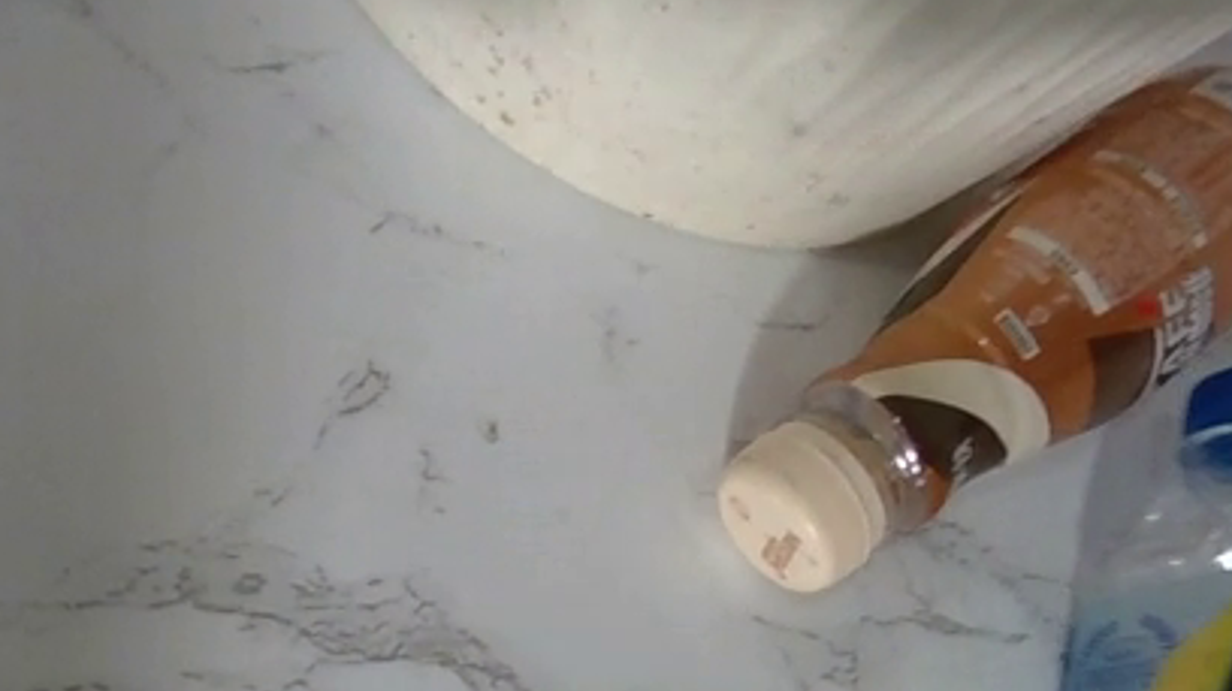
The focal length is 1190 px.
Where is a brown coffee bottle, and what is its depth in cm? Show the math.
Position in the image: (1070, 306)
Edge pixels: (953, 236), (1092, 426)
Size in pixels = sqrt((1092 - 953)^2 + (426 - 236)^2) = 235 px
Actual size ≈ 5.0 cm
Distance = focal length * actual size / size in pixels = 1190 * 5.0 / 235 = 25.3 cm
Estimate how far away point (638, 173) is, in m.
0.249
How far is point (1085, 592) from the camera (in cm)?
29.0
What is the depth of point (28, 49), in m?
0.221
